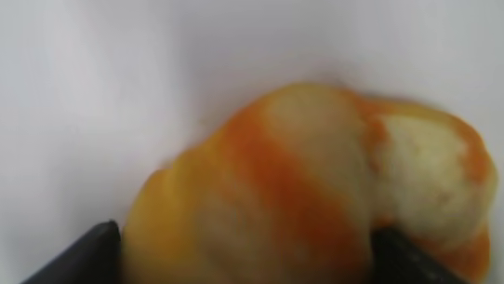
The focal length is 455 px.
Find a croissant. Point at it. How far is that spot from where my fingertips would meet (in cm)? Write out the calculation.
Where the fingertips would meet: pixel (243, 262), depth ~ 12.0 cm
Croissant: pixel (288, 162), depth ~ 10.1 cm
Ahead = object depth - fingertip depth = 10.1 - 12.0 = -1.9 cm
Right of the fingertips ~ 1.0 cm
Down from the fingertips ~ -2.7 cm
Straight-line distance = sqrt(ahead**2 + right**2 + down**2) = sqrt((-1.9)**2 + 1.0**2 + (-2.7)**2) = 3.4 cm
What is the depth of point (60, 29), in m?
0.115
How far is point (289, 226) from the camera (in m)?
0.098
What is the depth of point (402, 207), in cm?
11.3
